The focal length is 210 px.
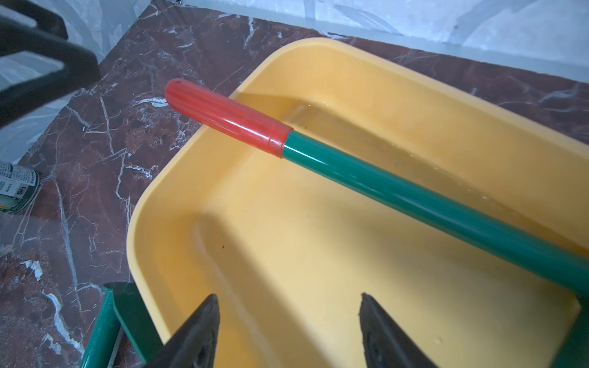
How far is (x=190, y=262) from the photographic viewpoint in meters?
0.22

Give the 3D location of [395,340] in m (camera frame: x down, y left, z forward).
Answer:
(0.047, -0.035, 0.067)

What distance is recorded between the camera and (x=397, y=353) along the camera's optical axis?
0.208 feet

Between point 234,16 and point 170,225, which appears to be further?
point 234,16

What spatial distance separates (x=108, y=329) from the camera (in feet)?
0.68

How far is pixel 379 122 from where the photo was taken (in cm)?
20.2

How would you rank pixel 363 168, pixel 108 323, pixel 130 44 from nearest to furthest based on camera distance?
pixel 363 168, pixel 108 323, pixel 130 44

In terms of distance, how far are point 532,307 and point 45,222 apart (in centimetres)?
56.5

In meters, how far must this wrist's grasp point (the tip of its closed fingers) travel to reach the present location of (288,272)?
0.10

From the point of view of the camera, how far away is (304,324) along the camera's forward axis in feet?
0.59

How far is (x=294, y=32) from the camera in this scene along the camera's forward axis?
30.4 cm

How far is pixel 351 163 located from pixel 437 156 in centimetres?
9.4

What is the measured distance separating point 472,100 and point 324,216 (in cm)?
13.6

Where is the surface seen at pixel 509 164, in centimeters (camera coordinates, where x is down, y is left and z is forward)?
(-1.4, -15.5, 14.4)

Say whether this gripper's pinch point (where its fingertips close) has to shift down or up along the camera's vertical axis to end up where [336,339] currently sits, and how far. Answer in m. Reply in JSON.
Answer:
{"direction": "down", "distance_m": 0.067}

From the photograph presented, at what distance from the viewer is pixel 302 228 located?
0.668 feet

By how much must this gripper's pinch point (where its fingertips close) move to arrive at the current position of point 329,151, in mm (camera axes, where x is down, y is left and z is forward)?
(-73, -30, 55)

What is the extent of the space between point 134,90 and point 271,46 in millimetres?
251

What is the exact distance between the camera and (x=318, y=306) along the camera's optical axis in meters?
0.18

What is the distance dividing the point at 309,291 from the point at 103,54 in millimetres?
595

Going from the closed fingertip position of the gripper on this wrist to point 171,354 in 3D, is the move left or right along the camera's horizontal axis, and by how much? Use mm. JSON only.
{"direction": "left", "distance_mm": 35}

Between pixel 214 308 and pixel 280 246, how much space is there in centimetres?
12.0

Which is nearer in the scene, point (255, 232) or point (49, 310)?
point (255, 232)

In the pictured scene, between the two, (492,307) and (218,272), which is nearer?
(492,307)

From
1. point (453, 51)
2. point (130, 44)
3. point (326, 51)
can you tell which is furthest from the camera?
point (130, 44)

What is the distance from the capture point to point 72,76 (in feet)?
0.39

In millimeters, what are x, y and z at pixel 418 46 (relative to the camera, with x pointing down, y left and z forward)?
(-159, -160, 253)
